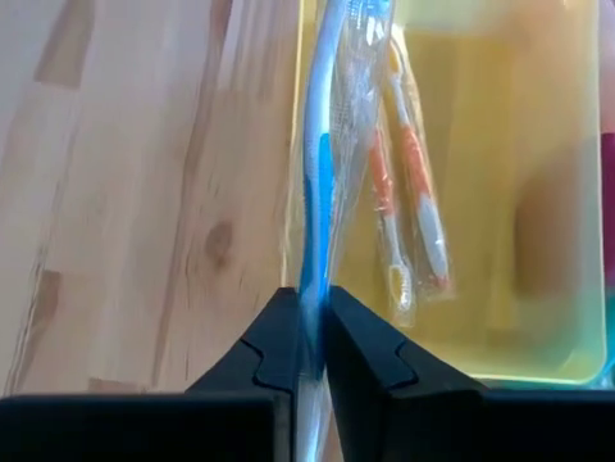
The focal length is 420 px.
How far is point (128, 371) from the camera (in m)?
0.271
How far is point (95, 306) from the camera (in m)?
0.275
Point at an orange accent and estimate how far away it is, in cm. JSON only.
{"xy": [382, 179], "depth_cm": 29.2}
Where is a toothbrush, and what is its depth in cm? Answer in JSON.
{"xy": [399, 270], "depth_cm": 27.9}
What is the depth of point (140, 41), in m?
0.297
